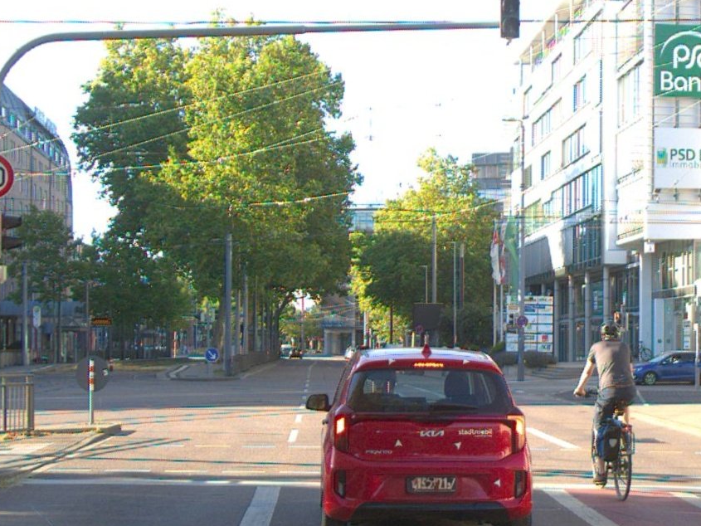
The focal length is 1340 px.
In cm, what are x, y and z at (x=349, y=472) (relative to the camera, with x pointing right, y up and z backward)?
(-1, -143, -960)

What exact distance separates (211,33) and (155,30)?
29.2 inches

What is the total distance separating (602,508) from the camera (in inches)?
496

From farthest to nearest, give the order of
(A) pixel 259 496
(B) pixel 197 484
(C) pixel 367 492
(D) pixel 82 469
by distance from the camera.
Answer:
(D) pixel 82 469 → (B) pixel 197 484 → (A) pixel 259 496 → (C) pixel 367 492

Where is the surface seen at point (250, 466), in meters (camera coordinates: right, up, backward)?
(-1.22, -2.39, -16.56)

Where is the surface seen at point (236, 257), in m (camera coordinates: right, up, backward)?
(-5.87, 0.24, -70.39)

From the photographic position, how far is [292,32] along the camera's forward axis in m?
18.5

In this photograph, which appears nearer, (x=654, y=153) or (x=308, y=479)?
(x=308, y=479)

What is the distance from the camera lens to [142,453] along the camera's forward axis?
1850cm

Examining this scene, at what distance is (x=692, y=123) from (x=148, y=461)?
58.7 m

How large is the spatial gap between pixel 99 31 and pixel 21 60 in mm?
1105

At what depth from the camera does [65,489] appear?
14.0 m

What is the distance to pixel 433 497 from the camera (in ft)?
32.0

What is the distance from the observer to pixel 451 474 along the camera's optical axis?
976cm

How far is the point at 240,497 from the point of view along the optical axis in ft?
43.5

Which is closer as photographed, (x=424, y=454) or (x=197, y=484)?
(x=424, y=454)

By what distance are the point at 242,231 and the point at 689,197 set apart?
2377 centimetres

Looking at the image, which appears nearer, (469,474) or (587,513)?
(469,474)

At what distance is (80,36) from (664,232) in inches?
2215

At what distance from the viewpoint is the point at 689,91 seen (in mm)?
70907

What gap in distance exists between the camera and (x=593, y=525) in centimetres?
1125

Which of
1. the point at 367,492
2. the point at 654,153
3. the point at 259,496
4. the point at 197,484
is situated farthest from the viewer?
the point at 654,153

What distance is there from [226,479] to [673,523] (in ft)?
17.8
